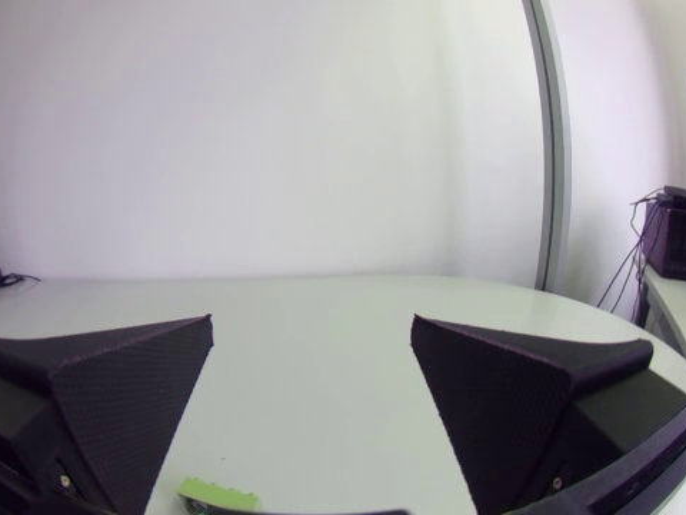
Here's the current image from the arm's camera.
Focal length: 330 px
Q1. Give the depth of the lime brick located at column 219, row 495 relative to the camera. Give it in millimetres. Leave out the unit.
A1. 181

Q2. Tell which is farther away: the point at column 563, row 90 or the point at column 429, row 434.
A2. point at column 563, row 90

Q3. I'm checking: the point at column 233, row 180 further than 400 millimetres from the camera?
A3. Yes.

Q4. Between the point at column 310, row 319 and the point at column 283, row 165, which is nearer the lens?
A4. point at column 310, row 319

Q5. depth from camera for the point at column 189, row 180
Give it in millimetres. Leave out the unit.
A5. 712

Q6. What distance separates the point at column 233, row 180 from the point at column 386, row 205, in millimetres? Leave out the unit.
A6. 374

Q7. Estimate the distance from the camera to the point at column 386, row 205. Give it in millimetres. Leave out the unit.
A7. 785

